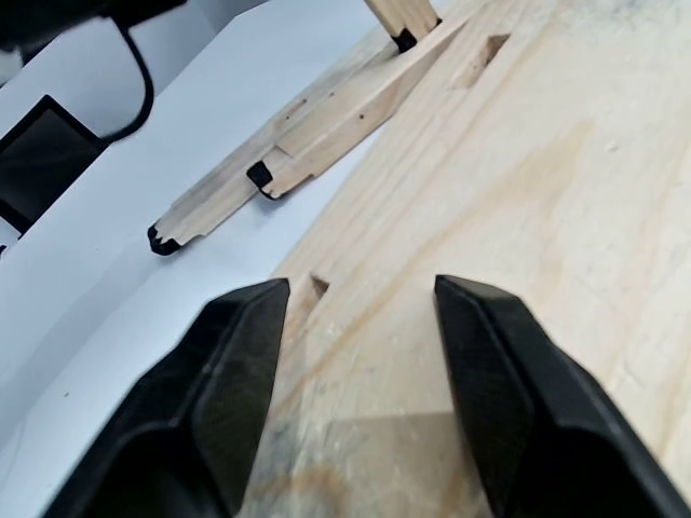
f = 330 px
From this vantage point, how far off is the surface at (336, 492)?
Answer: 7.8 centimetres
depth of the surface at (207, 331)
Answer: 6.7 centimetres
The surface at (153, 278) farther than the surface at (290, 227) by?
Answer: 4.8 centimetres
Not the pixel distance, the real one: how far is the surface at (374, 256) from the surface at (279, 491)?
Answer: 7.4 centimetres
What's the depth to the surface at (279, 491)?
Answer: 8.5 centimetres
